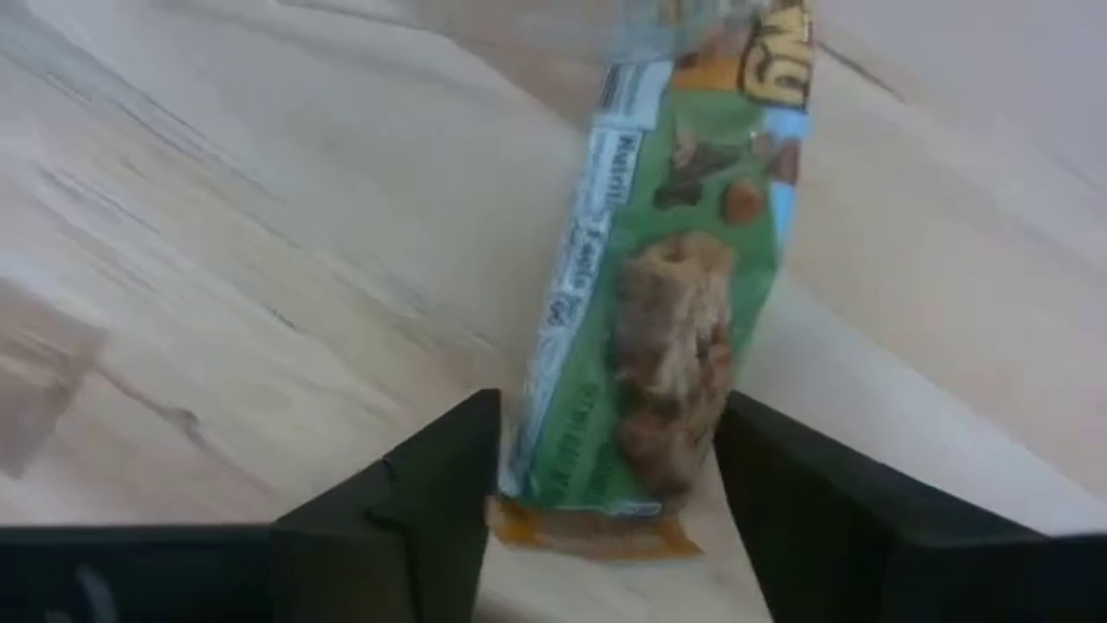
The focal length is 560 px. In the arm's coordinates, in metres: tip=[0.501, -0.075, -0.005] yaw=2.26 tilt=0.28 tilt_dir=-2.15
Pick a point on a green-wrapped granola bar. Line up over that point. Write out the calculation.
Green-wrapped granola bar: at (666, 329)
Where the gripper would land: (611, 411)
Gap right in the image ≈ 0.008 m
Gap up in the image ≈ 0.018 m
Image right, in the arm's axes = (cos(yaw), sin(yaw)) = (cos(2.26), sin(2.26)) = (-0.636, 0.772)
Image up, in the arm's axes = (-sin(yaw), cos(yaw)) = (-0.772, -0.636)
Move = gap right × image right + gap up × image up = 0.008 × (-0.636, 0.772) + 0.018 × (-0.772, -0.636) = (-0.019, -0.005) m
Target = tip + move = (0.501, -0.075) + (-0.019, -0.005) = (0.482, -0.080) m
Distance to move = √((-0.019)² + (-0.005)²) = 0.01965 m
Lined up already (within 0.02 m)? 0.01965 < 0.02, so yes
